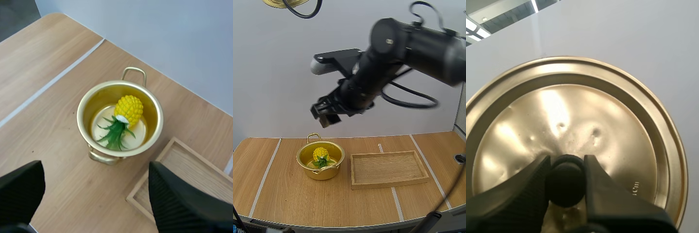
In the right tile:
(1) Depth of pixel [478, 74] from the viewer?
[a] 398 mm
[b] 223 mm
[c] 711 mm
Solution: a
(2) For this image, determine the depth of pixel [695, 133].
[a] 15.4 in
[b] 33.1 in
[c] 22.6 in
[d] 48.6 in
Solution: a
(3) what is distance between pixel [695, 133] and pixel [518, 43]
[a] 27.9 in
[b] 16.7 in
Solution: b
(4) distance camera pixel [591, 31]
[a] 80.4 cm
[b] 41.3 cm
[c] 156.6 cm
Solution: b
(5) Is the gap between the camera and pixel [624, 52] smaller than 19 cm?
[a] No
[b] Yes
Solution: a
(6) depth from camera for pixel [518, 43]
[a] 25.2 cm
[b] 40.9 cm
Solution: b
